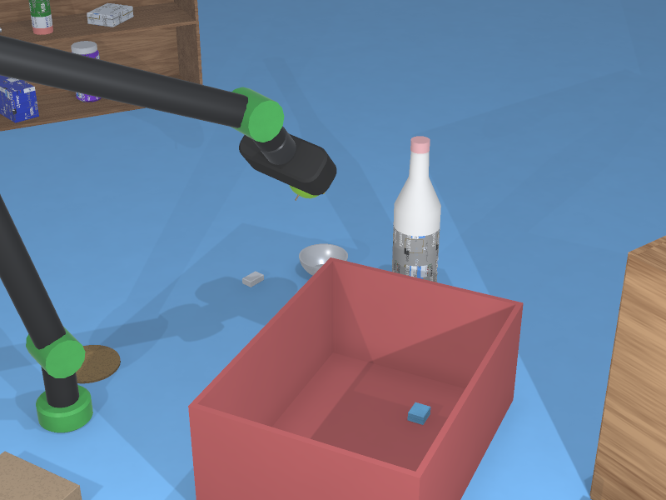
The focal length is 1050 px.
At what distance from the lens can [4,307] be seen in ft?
5.829

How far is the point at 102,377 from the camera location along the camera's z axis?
1.598 meters

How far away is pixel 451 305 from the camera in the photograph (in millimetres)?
1517

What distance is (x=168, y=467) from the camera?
1425 mm

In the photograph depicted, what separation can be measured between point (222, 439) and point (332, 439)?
245mm

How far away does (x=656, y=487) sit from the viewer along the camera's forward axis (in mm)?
1268

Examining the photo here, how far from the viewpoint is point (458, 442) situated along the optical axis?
1.289 metres

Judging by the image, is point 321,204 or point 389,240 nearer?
point 389,240

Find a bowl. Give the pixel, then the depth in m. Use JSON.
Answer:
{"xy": [320, 255], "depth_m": 1.901}

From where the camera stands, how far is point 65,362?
1.440 metres

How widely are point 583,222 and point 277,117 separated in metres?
0.849

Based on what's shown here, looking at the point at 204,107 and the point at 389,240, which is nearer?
the point at 204,107

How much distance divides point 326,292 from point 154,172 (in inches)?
31.30

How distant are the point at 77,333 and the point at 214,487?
50.1 cm

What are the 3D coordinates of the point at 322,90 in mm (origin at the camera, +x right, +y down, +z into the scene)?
(-26, -406, 2671)

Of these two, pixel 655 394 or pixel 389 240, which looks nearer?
pixel 655 394

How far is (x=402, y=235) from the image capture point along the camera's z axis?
169.3 centimetres

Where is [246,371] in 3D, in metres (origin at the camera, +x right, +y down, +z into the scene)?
(-0.114, 0.159, 1.378)
